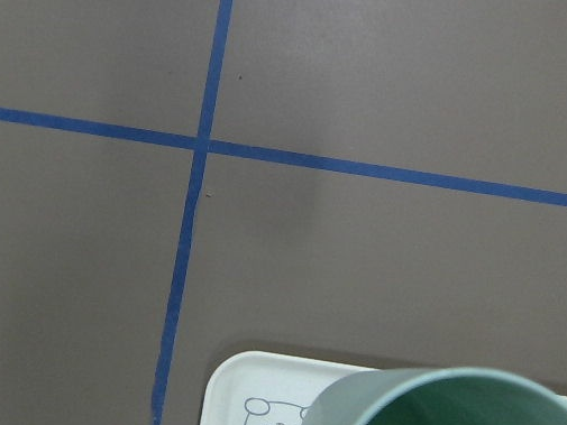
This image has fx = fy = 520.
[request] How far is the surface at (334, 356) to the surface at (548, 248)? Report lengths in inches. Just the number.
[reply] 7.4
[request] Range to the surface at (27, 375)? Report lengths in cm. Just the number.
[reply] 37.4
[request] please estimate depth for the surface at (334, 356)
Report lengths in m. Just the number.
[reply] 0.396
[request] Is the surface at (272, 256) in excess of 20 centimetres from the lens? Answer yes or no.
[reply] yes
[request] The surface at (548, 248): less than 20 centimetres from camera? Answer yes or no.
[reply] no
